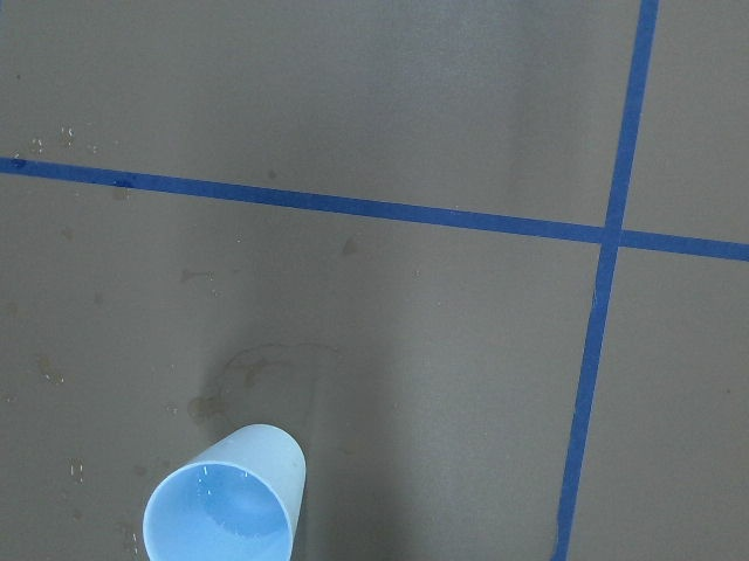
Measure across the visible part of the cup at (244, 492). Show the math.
Physical size ≈ 7.8 cm
Endpoints: (153, 492), (302, 492)
Size in pixels = 302 − 153 = 149 px
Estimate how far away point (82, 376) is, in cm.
35.5
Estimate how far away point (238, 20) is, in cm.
32.5
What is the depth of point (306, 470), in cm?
34.7
